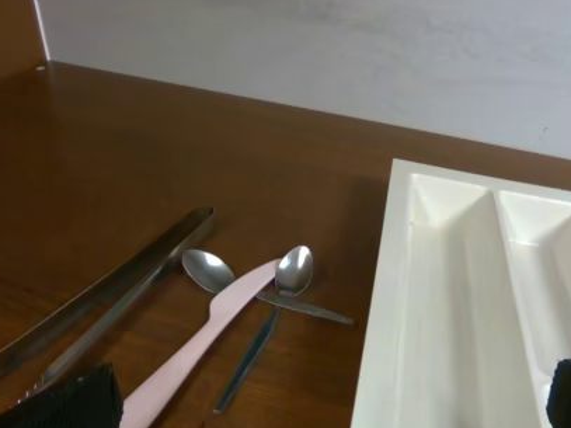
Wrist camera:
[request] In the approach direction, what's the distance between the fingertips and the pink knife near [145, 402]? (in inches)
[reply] Something like 4.4 in.
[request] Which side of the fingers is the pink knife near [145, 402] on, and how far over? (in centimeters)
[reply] Looks like 10.6 cm left.
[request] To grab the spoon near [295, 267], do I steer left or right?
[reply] That's left.
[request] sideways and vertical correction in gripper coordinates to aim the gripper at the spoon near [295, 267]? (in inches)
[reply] You'd move 1.2 in left and 3.9 in down.
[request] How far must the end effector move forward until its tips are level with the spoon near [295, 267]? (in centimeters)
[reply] Approx. 21.2 cm.
